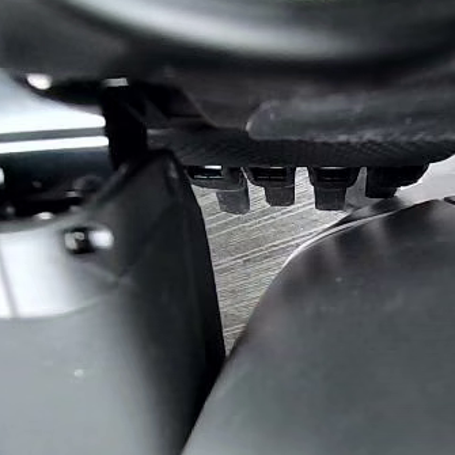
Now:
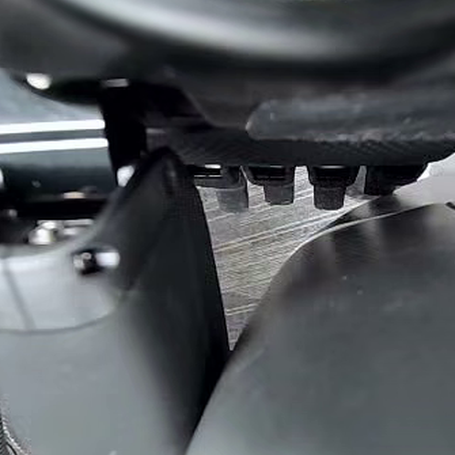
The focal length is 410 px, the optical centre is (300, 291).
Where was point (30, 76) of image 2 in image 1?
on the gripper
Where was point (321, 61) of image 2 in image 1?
on the gripper
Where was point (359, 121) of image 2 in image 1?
on the gripper
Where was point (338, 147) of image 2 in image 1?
on the gripper
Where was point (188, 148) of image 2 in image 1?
on the gripper
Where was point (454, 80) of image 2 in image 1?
on the gripper
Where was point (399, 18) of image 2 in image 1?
on the gripper
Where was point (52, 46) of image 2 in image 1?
on the gripper
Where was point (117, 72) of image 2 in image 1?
on the gripper
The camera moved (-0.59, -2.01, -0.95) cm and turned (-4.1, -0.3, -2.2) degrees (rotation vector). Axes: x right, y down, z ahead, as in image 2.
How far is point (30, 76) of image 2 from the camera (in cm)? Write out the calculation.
Match in image 1: it moves with the camera, so can't triangulate
Depth ≈ 4.8 cm
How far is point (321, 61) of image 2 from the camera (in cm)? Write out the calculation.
Match in image 1: it moves with the camera, so can't triangulate
Depth ≈ 4.4 cm
